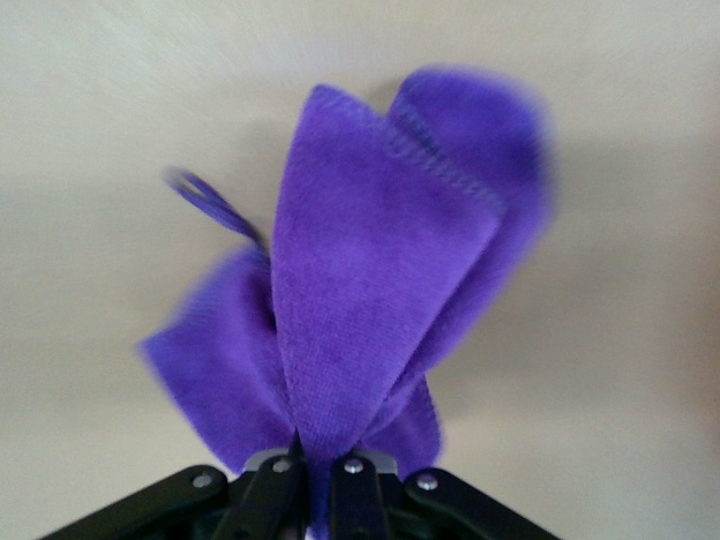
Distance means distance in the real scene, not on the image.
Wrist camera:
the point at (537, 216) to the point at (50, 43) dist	22 cm
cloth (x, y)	(369, 292)
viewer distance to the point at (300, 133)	17 cm
